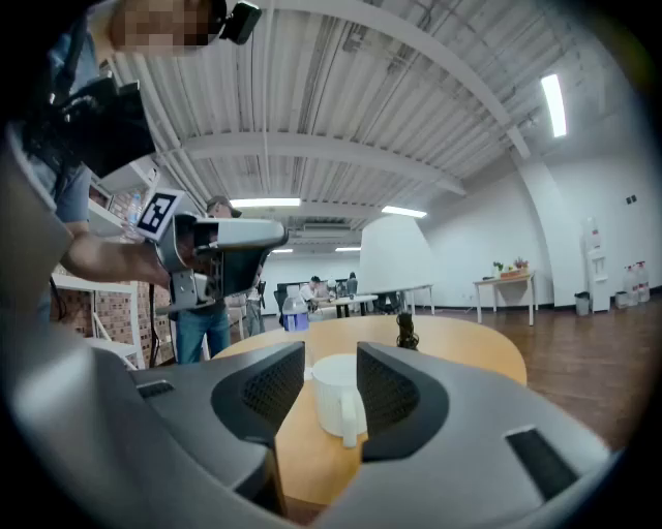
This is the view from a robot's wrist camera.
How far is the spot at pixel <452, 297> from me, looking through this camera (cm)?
326.7 centimeters
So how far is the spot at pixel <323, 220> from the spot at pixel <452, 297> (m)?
4.021 meters
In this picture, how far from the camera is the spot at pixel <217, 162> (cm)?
185.7 centimeters
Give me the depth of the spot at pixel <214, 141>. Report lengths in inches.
53.6 inches
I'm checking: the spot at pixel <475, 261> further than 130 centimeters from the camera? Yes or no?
Yes
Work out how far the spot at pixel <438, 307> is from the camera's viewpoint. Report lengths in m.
3.668 meters
